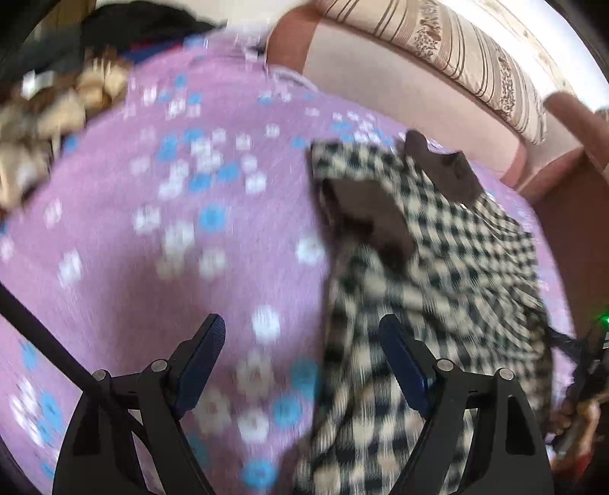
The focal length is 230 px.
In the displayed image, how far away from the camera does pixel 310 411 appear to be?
0.403 ft

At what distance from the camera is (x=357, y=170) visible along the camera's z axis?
251 millimetres

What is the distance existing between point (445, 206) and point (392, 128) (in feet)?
0.711

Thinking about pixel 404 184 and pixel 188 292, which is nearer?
pixel 188 292

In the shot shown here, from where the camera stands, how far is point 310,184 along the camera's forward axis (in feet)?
0.748

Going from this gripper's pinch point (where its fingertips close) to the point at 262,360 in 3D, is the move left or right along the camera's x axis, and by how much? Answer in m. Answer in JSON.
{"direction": "left", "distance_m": 0.025}

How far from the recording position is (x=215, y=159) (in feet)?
0.695

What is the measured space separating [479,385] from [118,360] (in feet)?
0.602

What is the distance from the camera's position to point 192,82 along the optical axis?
0.944 feet

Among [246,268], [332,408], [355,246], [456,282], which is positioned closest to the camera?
[332,408]

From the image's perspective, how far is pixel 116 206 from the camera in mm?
153

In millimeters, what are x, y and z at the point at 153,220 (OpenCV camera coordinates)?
(-120, -28, 159)

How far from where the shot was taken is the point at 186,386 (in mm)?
64

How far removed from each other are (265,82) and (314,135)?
0.207 m

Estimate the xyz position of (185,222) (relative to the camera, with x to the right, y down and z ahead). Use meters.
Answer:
(-0.093, -0.026, 0.167)

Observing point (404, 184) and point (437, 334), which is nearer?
point (437, 334)

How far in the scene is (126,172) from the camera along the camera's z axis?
17.3 cm

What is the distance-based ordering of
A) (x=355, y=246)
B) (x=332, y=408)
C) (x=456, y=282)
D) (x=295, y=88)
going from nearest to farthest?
(x=332, y=408) → (x=355, y=246) → (x=456, y=282) → (x=295, y=88)

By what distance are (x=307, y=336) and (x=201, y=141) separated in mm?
225

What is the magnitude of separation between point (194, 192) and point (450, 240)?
0.281 m

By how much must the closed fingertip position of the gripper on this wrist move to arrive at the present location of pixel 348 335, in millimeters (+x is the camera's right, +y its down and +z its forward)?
(31, 19, 18)

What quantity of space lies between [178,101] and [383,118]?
15.38 inches

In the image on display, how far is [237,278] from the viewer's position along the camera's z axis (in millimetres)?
158

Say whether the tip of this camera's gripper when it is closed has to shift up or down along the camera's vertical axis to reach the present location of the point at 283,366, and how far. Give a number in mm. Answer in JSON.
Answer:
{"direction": "down", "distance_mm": 35}

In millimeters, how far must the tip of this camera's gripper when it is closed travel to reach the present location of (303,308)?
30

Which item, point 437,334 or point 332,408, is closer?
point 332,408

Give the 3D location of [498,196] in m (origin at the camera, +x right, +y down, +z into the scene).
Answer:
(0.457, -0.137, 0.396)
